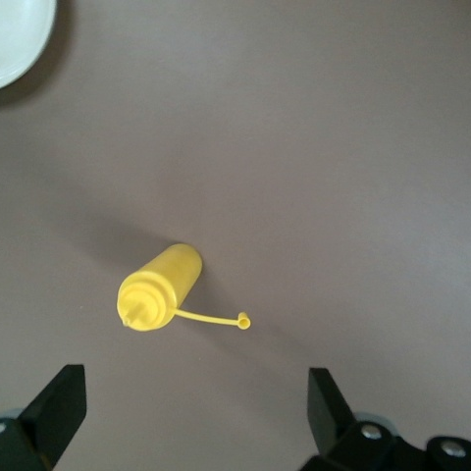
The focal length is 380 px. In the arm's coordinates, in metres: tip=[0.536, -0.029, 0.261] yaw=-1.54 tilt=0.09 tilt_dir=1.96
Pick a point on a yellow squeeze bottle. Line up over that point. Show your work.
Yellow squeeze bottle: at (151, 294)
Going straight down, the gripper lands at: (233, 256)
Gap right in the image ≈ -0.053 m
Gap up in the image ≈ 0.001 m
Image right, in the arm's axes = (cos(yaw), sin(yaw)) = (cos(-1.54), sin(-1.54)) = (0.031, -1.000)
Image up, in the arm's axes = (-sin(yaw), cos(yaw)) = (1.000, 0.031)
Move = gap right × image right + gap up × image up = -0.053 × (0.031, -1.000) + 0.001 × (1.000, 0.031) = (-0.001, 0.053) m
Goal = tip + move = (0.536, -0.029) + (-0.001, 0.053) = (0.535, 0.024) m
Distance to move = √((-0.001)² + 0.053²) = 0.053 m
Lined up already (within 0.02 m)? 0.053 ≥ 0.02, so no
